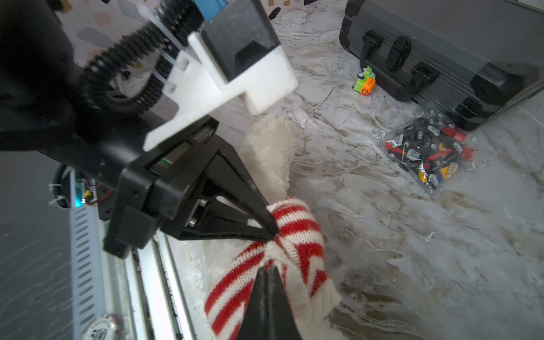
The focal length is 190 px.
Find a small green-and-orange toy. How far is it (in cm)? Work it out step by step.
Location: (365, 84)
Opposite edges: (359, 92), (371, 69)
Apparent size = sqrt((371 - 359)**2 + (92 - 69)**2) = 26 px
Physical size ~ 4.9 cm
Distance from the camera = focal length * physical size / apparent size = 190 * 4.9 / 26 = 35.8 cm
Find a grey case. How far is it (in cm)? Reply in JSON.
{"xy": [458, 53], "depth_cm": 28.1}
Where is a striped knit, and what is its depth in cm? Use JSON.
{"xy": [293, 252], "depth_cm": 13.3}
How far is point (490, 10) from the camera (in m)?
0.32
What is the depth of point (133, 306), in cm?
23.9
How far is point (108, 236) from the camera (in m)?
0.10
